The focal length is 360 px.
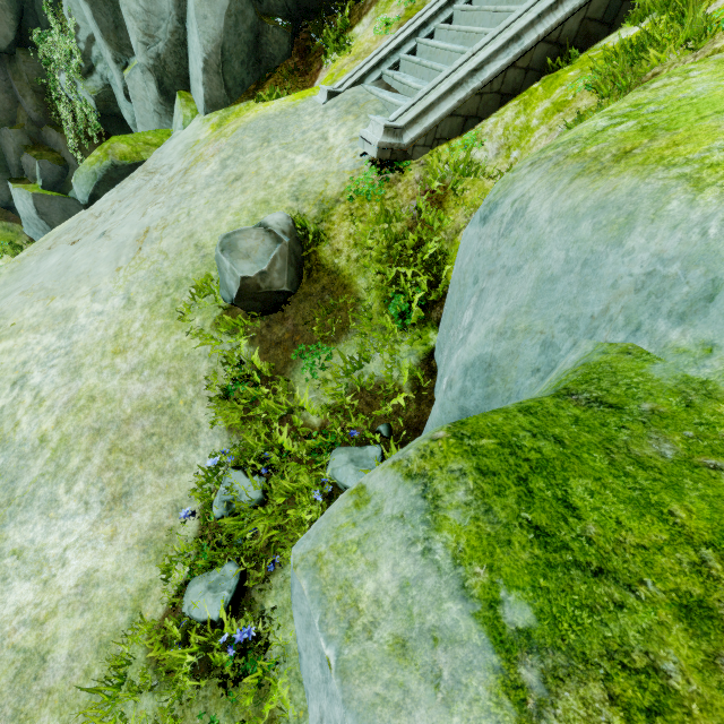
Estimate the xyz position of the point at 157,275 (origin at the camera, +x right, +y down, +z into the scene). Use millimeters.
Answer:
(-3257, -1380, 5773)

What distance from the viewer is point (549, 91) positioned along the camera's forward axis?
496 cm

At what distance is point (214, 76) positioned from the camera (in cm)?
768

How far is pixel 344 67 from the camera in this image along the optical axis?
7387 millimetres

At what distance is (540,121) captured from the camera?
4.88m

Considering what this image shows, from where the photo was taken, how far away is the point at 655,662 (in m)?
1.13

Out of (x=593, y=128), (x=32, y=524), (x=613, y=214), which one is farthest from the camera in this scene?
(x=32, y=524)

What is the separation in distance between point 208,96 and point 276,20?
2194 mm

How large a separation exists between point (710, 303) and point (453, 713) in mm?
2024

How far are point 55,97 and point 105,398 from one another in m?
13.8

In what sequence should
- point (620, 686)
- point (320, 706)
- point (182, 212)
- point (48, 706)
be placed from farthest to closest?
1. point (182, 212)
2. point (48, 706)
3. point (320, 706)
4. point (620, 686)

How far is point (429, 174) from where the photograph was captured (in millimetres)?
4922

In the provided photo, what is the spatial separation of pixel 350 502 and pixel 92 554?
404cm

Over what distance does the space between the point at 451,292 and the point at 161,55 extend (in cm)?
940

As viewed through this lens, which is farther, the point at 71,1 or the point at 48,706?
the point at 71,1

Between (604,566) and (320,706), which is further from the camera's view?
(320,706)

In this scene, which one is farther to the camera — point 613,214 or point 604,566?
point 613,214

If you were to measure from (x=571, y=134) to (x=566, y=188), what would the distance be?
36.4 inches

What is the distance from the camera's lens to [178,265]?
18.9 ft

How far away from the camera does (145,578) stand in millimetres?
4051

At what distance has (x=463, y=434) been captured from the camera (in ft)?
5.84

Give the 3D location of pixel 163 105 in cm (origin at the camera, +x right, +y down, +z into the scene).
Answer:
(-497, -642, 907)

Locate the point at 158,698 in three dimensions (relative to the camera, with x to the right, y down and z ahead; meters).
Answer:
(-1.90, 3.15, 3.39)
